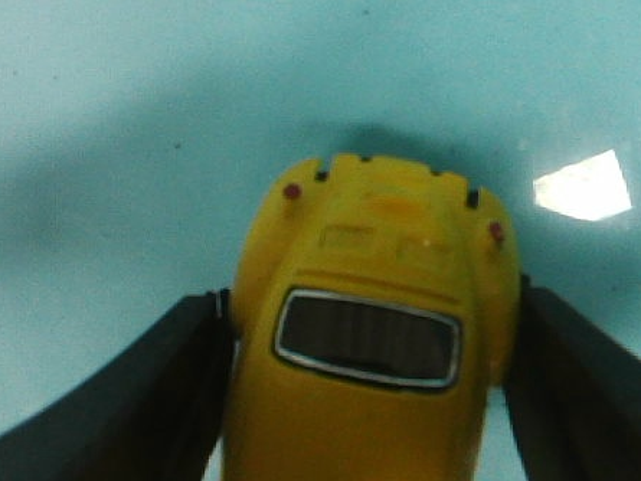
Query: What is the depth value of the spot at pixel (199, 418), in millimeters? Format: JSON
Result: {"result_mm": 109}
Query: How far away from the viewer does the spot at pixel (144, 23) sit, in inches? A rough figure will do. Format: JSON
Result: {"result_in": 6}
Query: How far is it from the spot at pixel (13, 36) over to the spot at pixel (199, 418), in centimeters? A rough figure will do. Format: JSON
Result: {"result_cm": 9}
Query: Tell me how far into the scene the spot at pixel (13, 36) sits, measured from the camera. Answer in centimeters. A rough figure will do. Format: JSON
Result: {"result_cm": 14}
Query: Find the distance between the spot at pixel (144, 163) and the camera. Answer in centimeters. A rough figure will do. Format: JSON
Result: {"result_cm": 15}
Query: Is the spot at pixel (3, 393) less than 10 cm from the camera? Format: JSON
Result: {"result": false}
